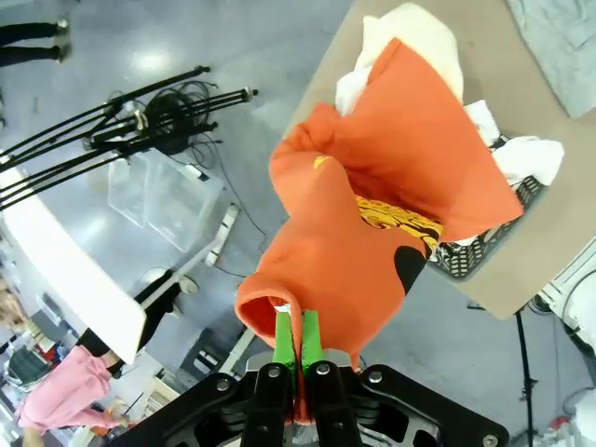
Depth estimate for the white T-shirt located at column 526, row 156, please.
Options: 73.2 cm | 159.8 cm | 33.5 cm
33.5 cm
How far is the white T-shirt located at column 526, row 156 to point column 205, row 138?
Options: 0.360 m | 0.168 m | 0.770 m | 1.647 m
1.647 m
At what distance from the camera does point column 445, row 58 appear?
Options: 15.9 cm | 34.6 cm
34.6 cm
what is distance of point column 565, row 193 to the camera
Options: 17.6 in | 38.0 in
17.6 in
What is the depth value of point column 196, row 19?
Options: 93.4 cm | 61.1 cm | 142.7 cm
142.7 cm
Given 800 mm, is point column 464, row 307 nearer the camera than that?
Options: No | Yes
No
